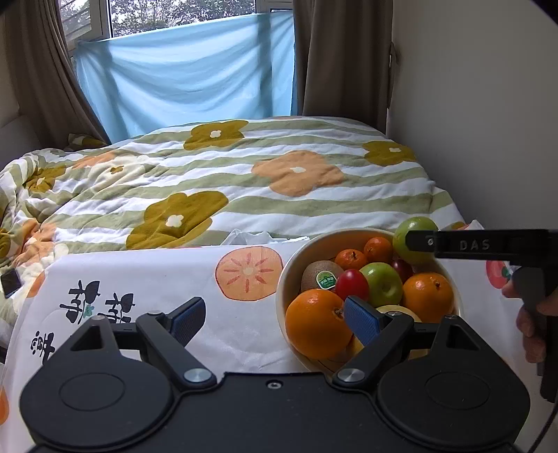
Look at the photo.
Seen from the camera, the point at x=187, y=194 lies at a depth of 0.739 m.
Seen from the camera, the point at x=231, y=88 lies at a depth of 1.290 m.
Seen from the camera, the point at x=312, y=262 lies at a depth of 0.291 m.
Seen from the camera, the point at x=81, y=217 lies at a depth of 0.717 m.
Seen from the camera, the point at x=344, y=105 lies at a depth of 1.265 m.
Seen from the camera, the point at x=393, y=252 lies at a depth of 0.280 m.
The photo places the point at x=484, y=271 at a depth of 0.280 m.
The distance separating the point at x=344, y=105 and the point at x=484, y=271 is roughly 1.271 m.
